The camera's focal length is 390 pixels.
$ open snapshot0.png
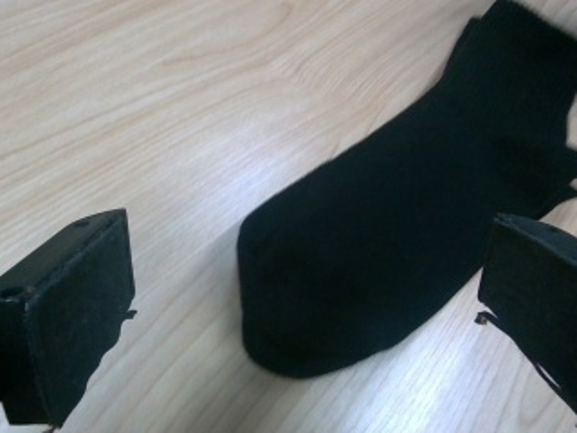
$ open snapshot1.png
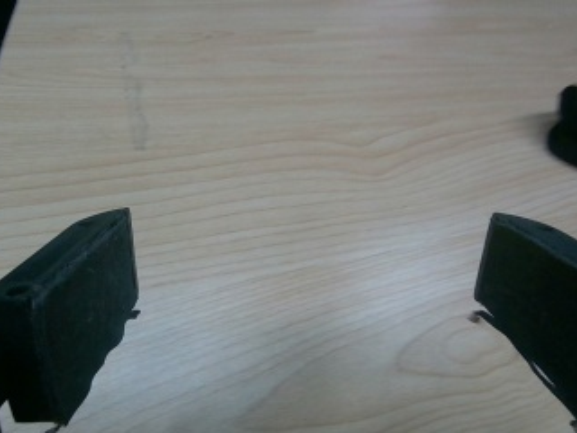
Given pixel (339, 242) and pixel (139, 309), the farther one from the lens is pixel (339, 242).
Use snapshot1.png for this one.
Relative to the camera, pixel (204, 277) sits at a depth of 15.2 centimetres.
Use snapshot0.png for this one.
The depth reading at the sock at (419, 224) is 18.2 centimetres.
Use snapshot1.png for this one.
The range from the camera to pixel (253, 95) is 25.3 centimetres.
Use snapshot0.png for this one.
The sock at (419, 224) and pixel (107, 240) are 14.1 centimetres apart.
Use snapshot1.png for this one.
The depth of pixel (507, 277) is 8.9 centimetres.
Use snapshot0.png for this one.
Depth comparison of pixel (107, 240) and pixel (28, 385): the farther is pixel (107, 240).
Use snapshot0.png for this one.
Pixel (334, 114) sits 20.9 centimetres from the camera.
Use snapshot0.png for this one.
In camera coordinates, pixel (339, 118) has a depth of 20.9 centimetres.
